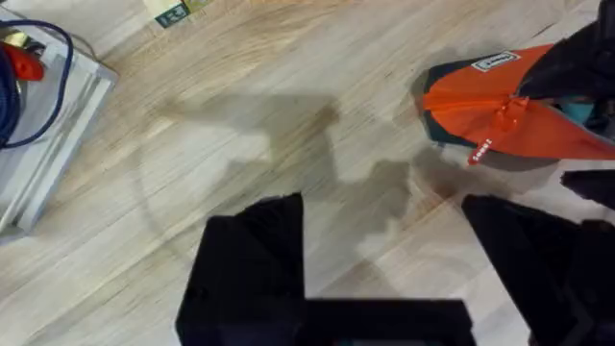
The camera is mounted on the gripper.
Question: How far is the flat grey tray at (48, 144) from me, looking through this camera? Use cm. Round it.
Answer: 33 cm

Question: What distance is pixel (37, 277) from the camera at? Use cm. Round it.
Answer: 35 cm

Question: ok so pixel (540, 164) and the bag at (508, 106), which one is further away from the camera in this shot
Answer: pixel (540, 164)

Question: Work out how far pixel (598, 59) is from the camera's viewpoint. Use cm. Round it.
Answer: 17 cm

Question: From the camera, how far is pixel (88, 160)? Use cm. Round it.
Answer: 34 cm

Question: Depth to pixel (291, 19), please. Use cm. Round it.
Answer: 35 cm

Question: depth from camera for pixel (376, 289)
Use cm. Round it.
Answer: 38 cm

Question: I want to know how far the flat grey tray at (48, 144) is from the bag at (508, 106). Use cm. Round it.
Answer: 41 cm

